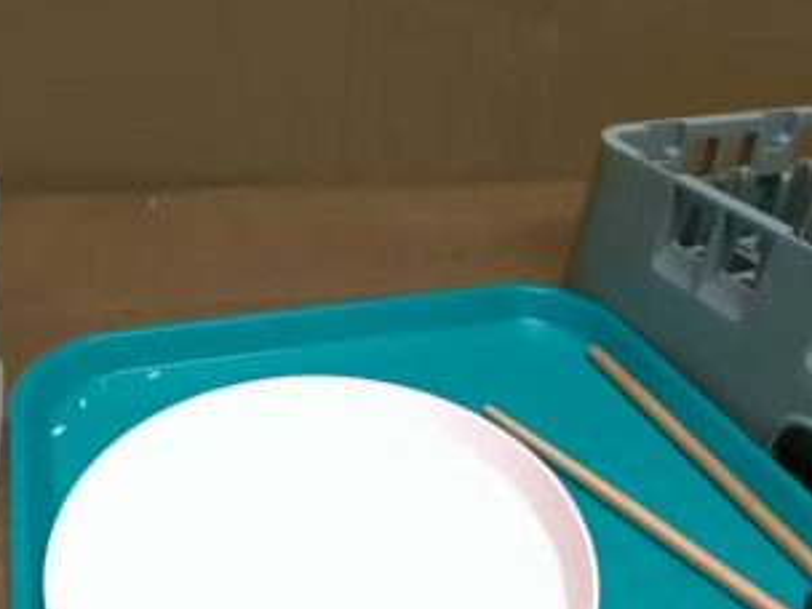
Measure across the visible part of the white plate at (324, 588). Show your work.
Actual size ≈ 18.3 cm
Edges: (46, 578), (596, 578)
Size in pixels = 596 − 46 = 550 px
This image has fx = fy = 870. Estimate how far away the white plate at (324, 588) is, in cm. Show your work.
Distance = focal length × actual size ÷ size in pixels = 870 × 18.3 ÷ 550 = 28.9 cm
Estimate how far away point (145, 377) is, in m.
0.405
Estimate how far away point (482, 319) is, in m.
0.473
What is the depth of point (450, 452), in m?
0.347
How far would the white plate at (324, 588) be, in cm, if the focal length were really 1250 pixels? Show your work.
Distance = focal length × actual size ÷ size in pixels = 1250 × 18.3 ÷ 550 = 41.6 cm
